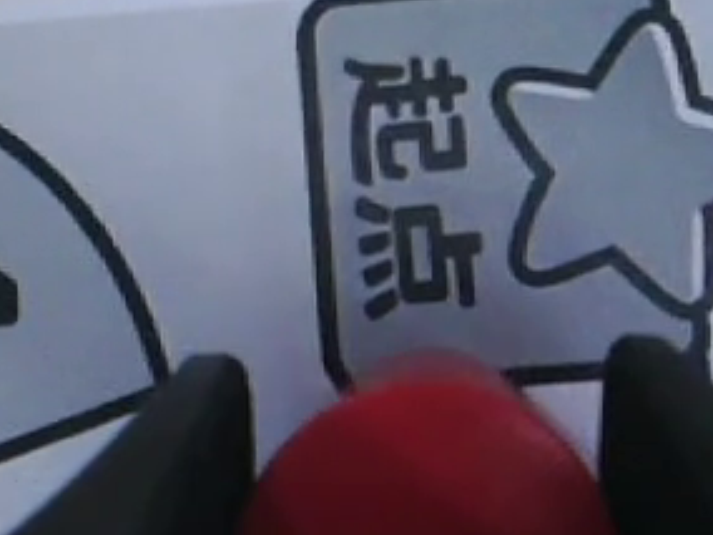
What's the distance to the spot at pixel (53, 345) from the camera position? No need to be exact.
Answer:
0.17 meters
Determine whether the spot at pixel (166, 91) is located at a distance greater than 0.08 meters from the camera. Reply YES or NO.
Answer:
YES
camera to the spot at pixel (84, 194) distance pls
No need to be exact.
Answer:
0.17 meters
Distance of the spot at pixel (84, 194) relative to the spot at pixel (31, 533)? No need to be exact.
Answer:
0.09 meters
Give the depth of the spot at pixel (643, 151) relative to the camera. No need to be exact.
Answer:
0.16 meters
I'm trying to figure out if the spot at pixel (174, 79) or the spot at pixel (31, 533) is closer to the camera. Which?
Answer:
The spot at pixel (31, 533)
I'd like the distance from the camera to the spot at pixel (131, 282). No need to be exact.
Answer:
0.17 meters
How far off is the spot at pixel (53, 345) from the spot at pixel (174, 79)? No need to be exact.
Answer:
0.04 meters
